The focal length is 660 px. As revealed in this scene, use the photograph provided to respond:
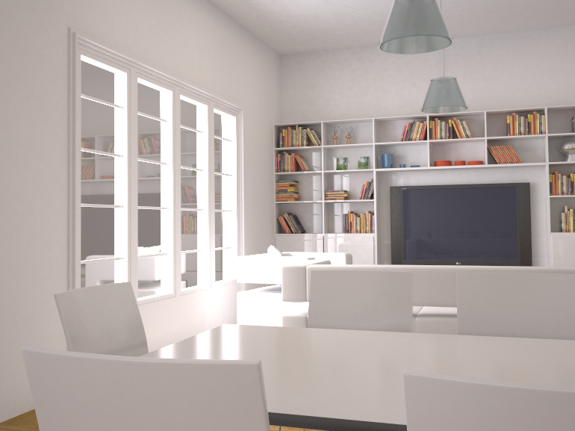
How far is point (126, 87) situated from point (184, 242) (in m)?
1.70

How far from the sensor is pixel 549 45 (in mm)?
8200

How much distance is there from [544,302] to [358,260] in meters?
5.63

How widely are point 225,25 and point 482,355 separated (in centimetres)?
582

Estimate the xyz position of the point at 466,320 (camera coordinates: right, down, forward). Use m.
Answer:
(0.76, 0.45, 2.90)

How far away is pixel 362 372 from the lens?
1.92 meters

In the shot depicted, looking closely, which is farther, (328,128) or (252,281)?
(328,128)

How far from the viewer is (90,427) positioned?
3.92ft

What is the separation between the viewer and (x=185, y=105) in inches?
251

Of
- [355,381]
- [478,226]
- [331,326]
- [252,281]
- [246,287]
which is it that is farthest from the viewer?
[478,226]

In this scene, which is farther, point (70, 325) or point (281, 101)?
point (281, 101)

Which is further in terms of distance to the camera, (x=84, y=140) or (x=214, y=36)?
(x=214, y=36)

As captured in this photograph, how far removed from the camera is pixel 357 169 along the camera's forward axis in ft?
28.8

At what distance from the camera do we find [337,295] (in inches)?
122

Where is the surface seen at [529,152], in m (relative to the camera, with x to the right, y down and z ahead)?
(2.92, -0.76, 8.17)

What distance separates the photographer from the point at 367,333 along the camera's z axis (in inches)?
102

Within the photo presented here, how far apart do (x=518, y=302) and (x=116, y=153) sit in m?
3.37

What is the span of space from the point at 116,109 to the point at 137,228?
981 mm

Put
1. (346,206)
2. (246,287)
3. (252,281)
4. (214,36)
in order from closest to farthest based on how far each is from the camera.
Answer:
(252,281), (214,36), (246,287), (346,206)

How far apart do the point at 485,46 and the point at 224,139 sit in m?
3.61

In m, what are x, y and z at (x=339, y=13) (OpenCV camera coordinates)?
(0.58, -2.27, 7.39)

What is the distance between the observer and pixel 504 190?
26.8 ft

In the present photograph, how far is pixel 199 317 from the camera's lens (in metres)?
6.52
